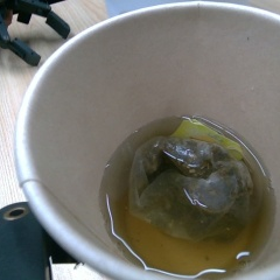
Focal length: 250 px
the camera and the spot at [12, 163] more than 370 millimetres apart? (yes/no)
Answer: no
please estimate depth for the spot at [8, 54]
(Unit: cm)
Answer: 41.7 centimetres
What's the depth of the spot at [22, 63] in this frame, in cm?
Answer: 39.3 centimetres
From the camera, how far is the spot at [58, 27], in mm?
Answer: 418 millimetres
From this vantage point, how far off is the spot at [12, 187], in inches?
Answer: 9.7 inches
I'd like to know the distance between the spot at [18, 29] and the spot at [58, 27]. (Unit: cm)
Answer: 10.5 centimetres
